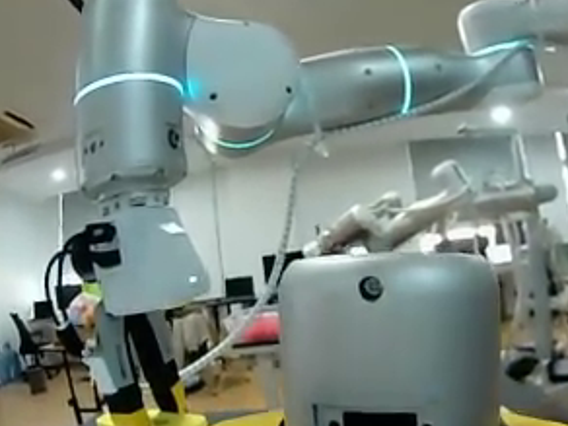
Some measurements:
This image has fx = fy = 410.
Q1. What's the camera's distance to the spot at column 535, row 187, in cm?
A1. ~166 centimeters

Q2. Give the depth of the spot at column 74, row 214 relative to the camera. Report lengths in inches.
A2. ~195 inches

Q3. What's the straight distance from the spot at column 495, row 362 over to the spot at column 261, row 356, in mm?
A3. ~1340 millimeters

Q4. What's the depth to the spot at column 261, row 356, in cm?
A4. ~133 centimeters

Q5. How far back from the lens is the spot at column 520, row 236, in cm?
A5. ~186 centimeters

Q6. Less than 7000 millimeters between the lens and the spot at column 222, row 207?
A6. yes

